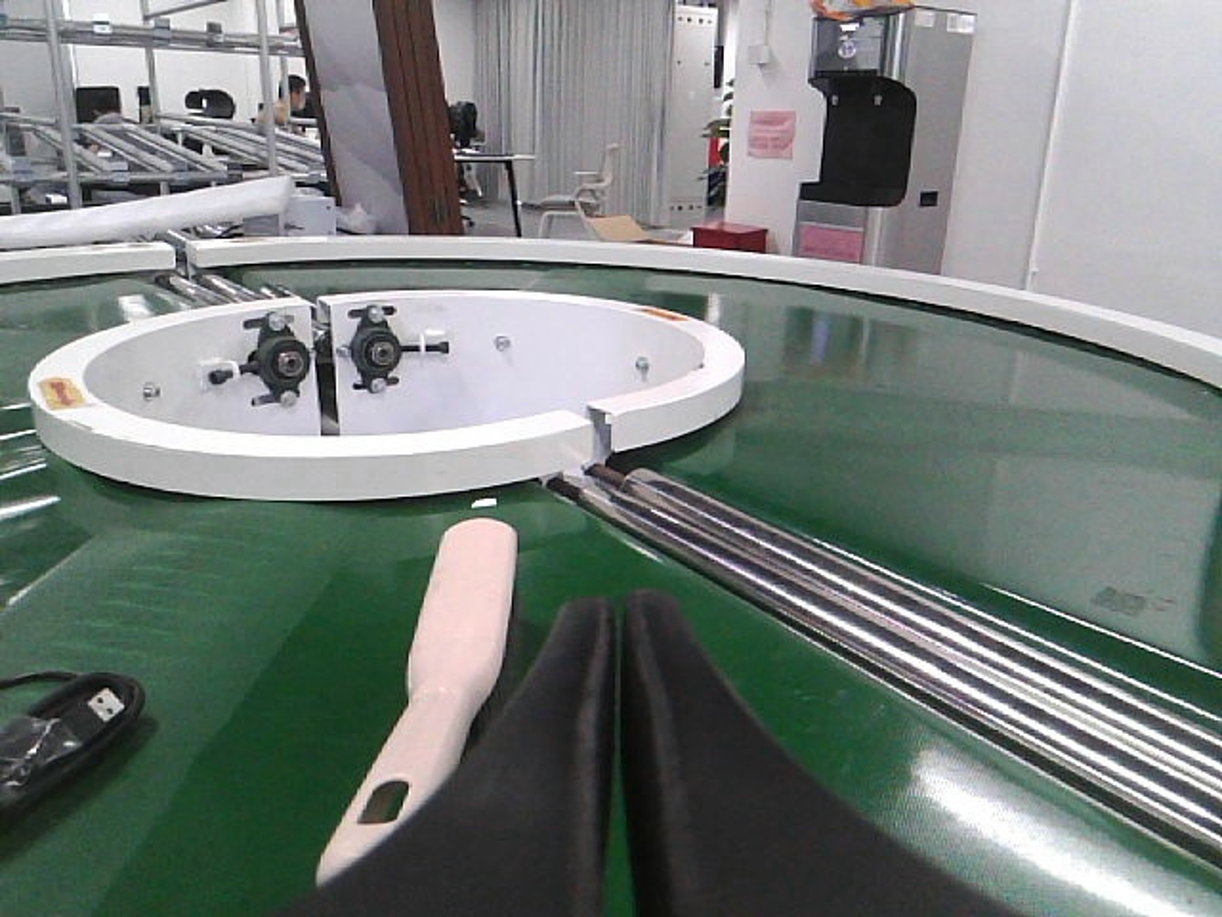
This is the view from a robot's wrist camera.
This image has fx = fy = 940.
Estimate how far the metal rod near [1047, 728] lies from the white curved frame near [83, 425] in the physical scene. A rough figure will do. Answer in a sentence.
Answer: The segment joining the white curved frame near [83, 425] and the metal rod near [1047, 728] has a length of 0.63 m.
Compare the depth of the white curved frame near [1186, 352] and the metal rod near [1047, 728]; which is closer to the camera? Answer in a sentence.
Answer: Looking at the white curved frame near [1186, 352] and the metal rod near [1047, 728], the camera sits closer to the metal rod.
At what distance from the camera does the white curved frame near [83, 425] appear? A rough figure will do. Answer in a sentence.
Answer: From the viewpoint of this photo, the white curved frame near [83, 425] is 0.66 m away.
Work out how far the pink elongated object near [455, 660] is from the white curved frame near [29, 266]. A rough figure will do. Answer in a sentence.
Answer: In the real scene, the pink elongated object near [455, 660] and the white curved frame near [29, 266] are separated by 1.29 m, point to point.
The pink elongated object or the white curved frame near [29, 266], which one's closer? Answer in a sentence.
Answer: Of the white curved frame near [29, 266] and the pink elongated object, the lower depth value goes to the pink elongated object.
